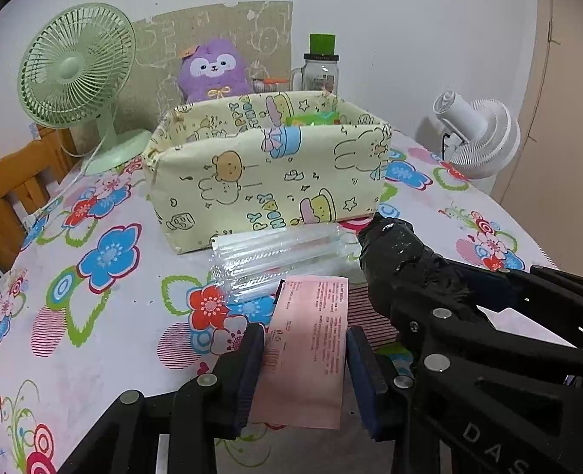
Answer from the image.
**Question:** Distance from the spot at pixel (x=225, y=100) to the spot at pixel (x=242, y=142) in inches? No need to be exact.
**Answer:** 6 inches

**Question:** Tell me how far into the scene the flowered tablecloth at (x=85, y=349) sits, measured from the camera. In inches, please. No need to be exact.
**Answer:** 6 inches

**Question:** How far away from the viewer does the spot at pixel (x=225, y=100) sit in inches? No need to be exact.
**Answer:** 11 inches

